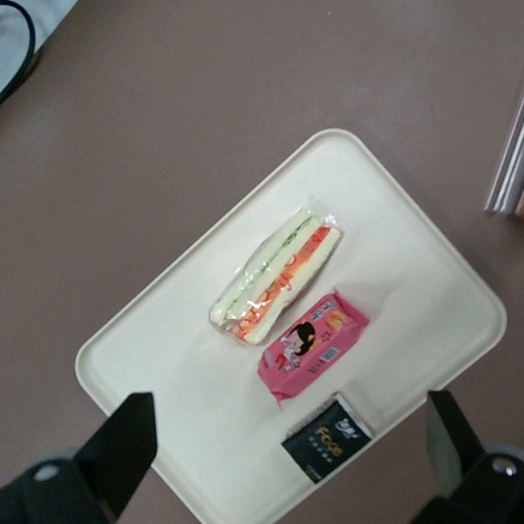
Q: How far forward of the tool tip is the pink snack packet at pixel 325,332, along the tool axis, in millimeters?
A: 254 millimeters
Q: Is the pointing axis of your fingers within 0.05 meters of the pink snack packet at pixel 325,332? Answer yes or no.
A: No
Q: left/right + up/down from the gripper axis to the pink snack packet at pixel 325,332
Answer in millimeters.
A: 10 millimeters to the right, 66 millimeters down
